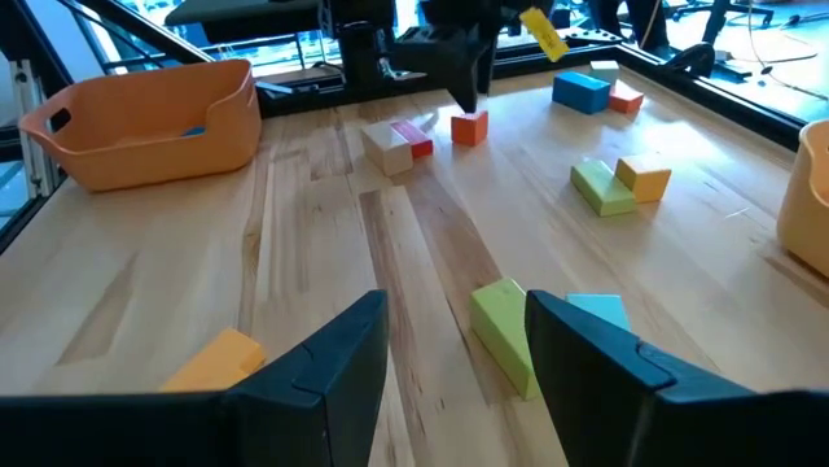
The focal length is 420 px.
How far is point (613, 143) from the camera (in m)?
0.43
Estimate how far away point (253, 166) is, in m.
0.45
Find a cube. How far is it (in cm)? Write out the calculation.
Location: (469, 126)
Edges: (450, 129), (487, 127)
Span in pixels = sqrt((487 - 450)^2 + (129 - 127)^2) = 37 px
Actual span ≈ 3.8 cm
Depth = focal length * actual span / span in pixels = 420 * 3.8 / 37 = 43.1 cm
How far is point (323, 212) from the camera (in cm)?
37.5
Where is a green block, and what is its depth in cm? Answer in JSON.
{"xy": [504, 330], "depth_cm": 22.6}
